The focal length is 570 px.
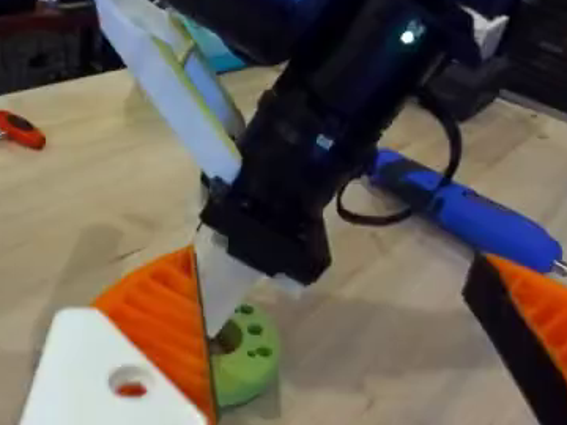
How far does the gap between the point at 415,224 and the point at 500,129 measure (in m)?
0.345

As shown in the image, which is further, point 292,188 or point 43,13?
point 43,13

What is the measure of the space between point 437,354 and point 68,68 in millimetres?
2673

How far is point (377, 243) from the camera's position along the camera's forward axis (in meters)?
0.532

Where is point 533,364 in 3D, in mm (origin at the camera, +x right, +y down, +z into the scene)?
(59, 36, 144)

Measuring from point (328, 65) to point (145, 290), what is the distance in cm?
14.8

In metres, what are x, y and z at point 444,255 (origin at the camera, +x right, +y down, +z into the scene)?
(0.143, 0.040, 0.539)

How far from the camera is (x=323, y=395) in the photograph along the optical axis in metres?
0.366

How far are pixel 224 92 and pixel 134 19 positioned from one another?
68 millimetres

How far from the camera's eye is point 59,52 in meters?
2.848

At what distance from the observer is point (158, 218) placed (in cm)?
49.1

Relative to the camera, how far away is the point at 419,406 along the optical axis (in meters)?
0.378

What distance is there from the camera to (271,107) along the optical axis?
0.269m

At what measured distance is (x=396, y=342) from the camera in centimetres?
42.4

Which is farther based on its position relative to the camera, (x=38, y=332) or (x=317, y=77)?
(x=38, y=332)

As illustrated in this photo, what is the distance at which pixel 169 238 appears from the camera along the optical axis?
1.541ft

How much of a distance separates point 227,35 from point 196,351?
0.169 metres

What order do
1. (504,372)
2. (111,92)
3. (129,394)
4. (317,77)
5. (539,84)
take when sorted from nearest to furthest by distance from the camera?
(129,394)
(317,77)
(504,372)
(111,92)
(539,84)

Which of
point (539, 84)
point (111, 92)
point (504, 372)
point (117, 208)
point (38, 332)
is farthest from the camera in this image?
point (539, 84)

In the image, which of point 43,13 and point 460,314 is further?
point 43,13

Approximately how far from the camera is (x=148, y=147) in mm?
597

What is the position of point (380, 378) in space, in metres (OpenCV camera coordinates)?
(0.064, 0.111, 0.390)

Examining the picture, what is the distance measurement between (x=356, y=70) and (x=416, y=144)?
20.46 inches
